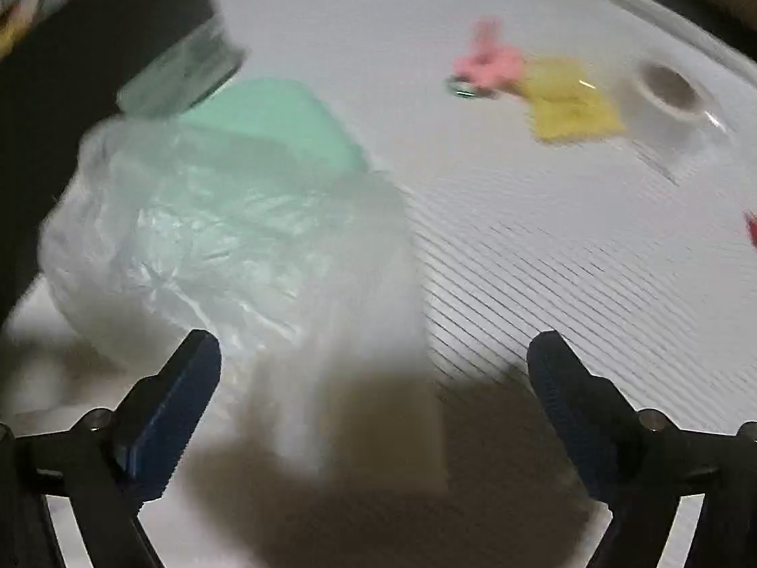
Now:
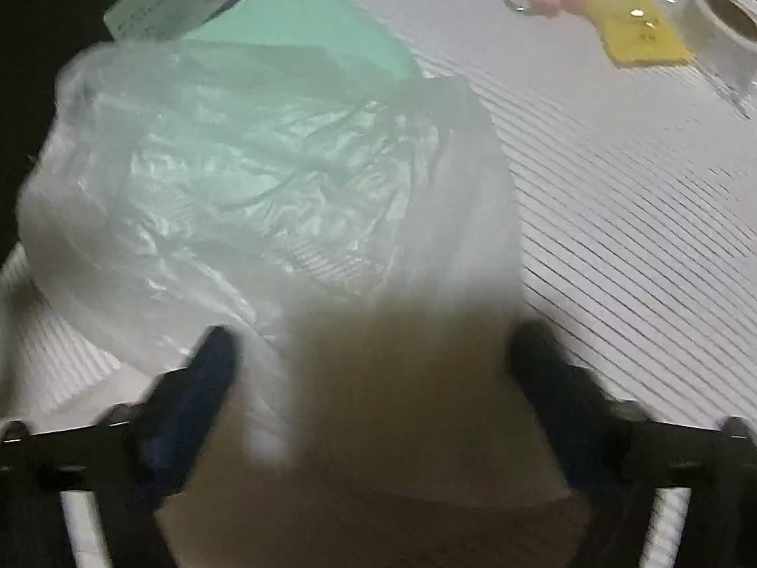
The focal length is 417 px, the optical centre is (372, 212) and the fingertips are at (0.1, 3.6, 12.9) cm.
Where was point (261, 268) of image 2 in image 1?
[226, 303]
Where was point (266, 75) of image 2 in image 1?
[240, 160]
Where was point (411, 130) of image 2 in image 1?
[340, 212]
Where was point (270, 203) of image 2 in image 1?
[236, 256]
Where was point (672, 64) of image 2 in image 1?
[599, 137]
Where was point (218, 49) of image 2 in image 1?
[207, 133]
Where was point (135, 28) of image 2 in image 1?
[142, 104]
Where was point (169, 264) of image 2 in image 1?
[160, 294]
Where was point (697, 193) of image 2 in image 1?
[608, 253]
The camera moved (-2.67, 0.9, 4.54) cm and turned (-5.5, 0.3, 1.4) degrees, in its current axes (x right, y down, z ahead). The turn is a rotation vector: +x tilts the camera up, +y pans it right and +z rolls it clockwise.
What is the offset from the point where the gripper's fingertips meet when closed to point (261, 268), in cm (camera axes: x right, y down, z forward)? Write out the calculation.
Same point in image 1: (226, 303)
Lens distortion: too large to triangulate
Depth by eye ≈ 13.7 cm
Right of the camera ≈ -3.8 cm
Down from the camera ≈ 1.9 cm
From the fingertips = (right, down, depth) - fingertips = (-3.8, 1.9, 13.7) - (0.1, 3.6, 12.9) = (-3.9, -1.7, 0.8) cm
If I closed now, would that point be between the fingertips? maybe
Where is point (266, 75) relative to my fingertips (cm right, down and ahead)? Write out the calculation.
Same point in image 1: (240, 160)
Lens distortion: too large to triangulate
Depth by eye ≈ 15.6 cm
Right of the camera ≈ -4.2 cm
Down from the camera ≈ -5.5 cm
From the fingertips = (right, down, depth) - fingertips = (-4.2, -5.5, 15.6) - (0.1, 3.6, 12.9) = (-4.3, -9.1, 2.7) cm
If I closed now, would that point be between the fingertips? no
